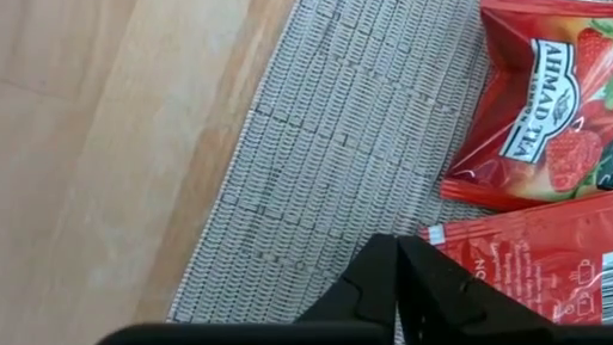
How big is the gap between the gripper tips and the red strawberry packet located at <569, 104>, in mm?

60

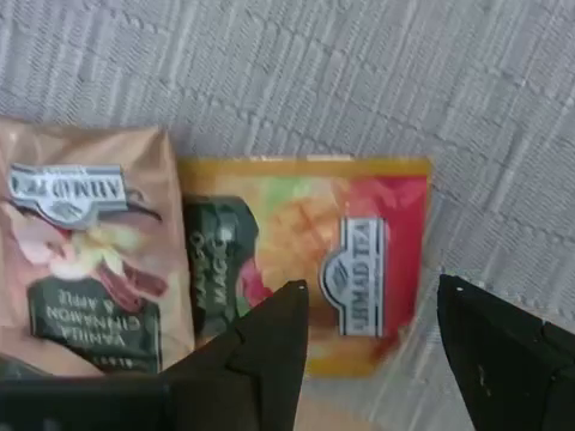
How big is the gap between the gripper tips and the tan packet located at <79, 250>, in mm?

84

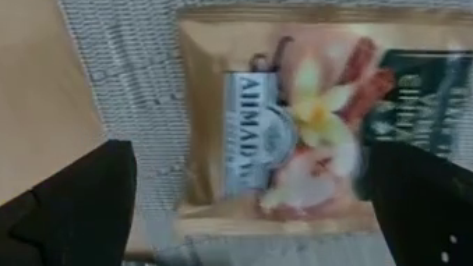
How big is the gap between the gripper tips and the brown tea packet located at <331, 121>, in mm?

22

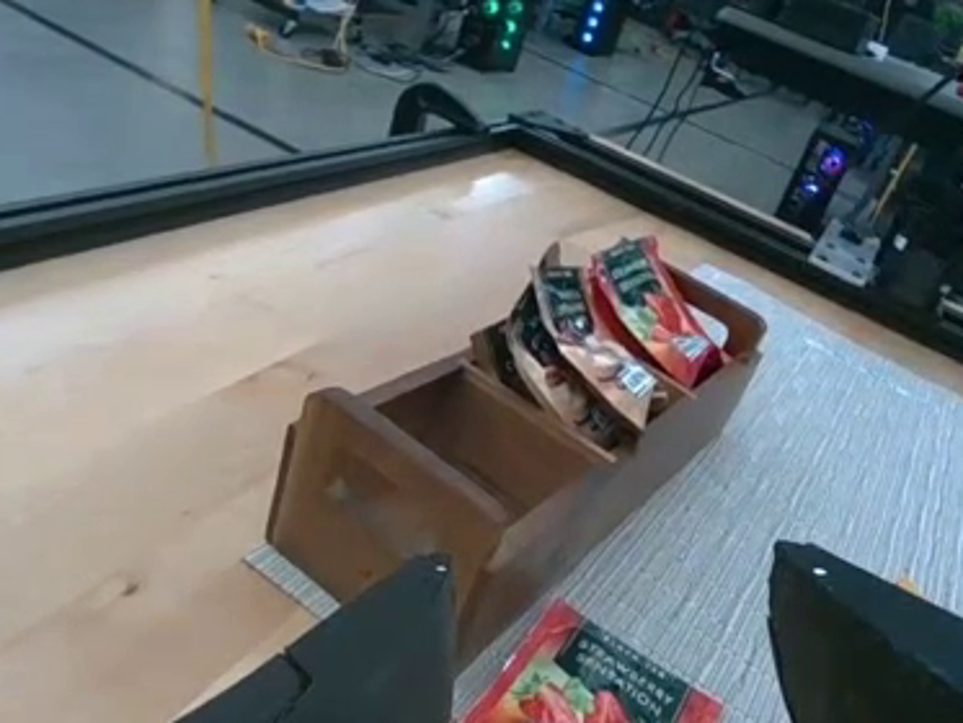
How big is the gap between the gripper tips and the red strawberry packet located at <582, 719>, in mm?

159

